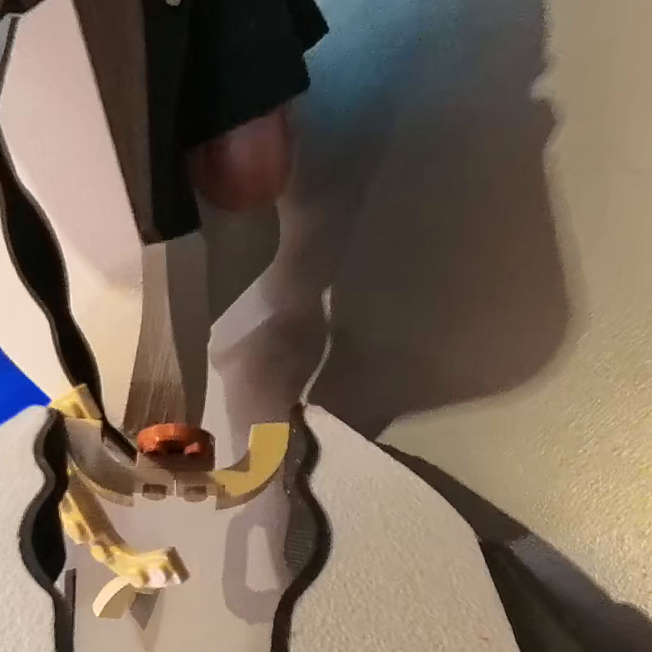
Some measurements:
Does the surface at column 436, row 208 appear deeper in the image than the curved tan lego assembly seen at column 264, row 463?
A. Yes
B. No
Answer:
A. Yes
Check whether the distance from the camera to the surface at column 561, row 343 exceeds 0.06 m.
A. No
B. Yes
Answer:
B. Yes
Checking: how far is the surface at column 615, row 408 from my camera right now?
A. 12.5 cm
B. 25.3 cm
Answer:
A. 12.5 cm
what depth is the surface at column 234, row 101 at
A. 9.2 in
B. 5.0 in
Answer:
B. 5.0 in
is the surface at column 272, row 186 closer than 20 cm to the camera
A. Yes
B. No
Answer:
A. Yes
